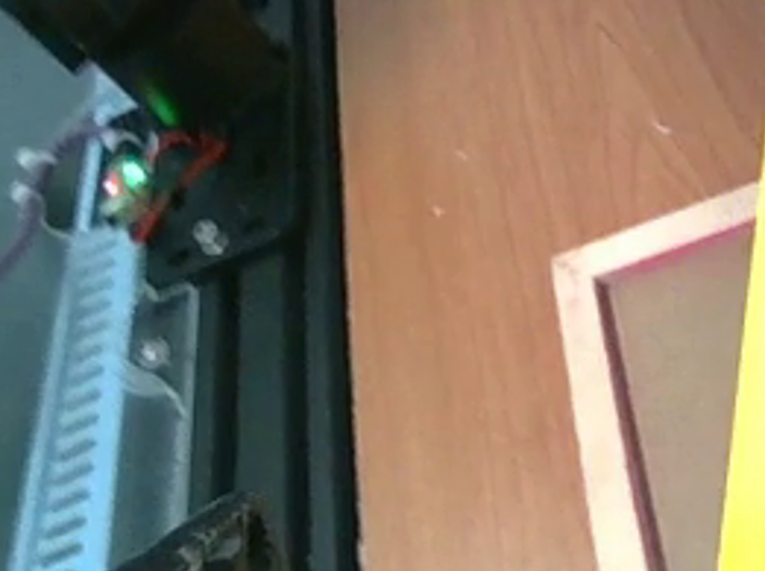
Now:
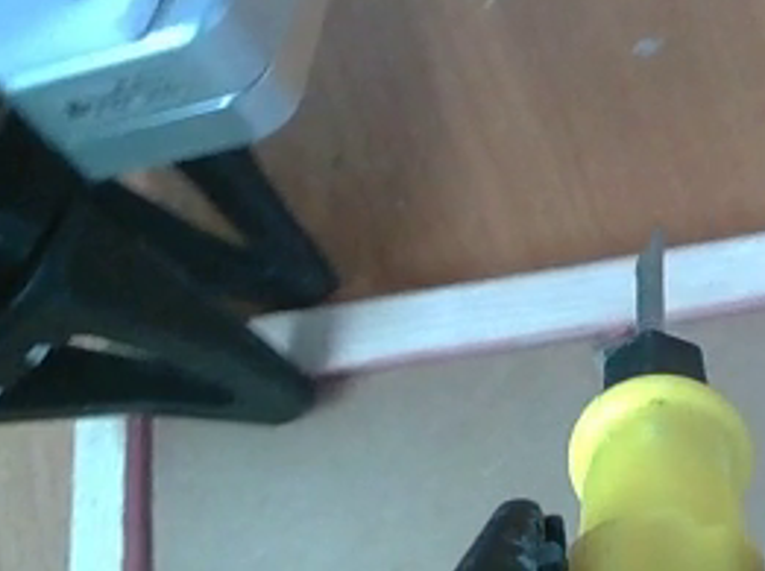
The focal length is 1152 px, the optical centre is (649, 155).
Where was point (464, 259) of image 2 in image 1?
out of view
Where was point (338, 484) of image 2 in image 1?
out of view
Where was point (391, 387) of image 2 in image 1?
out of view
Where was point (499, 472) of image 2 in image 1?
out of view
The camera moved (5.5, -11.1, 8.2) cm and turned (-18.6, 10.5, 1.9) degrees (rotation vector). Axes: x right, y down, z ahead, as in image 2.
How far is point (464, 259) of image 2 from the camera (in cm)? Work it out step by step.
In image 1: out of view, so can't triangulate
Depth ~ 28.3 cm
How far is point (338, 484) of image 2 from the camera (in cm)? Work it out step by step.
In image 1: out of view, so can't triangulate
Depth ~ 26.9 cm
